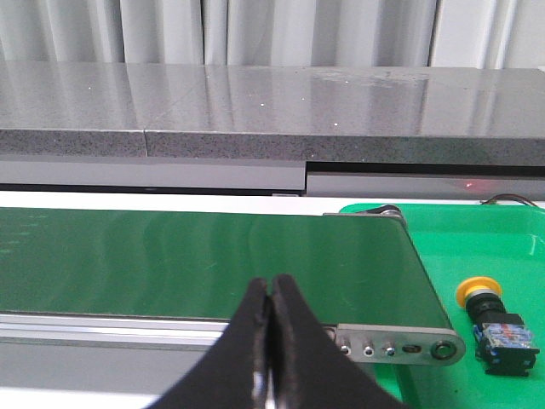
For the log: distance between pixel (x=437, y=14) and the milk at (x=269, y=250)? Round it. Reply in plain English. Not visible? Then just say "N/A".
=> N/A
How big is the depth gap between pixel (x=441, y=41) and the green belt at (x=205, y=260)? Round it. Reply in plain English. Not visible? Then just say "N/A".
=> Behind the green belt at (x=205, y=260), at a greater camera distance, sits pixel (x=441, y=41), by 73 cm.
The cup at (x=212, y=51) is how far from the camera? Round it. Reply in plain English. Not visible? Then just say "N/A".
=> N/A
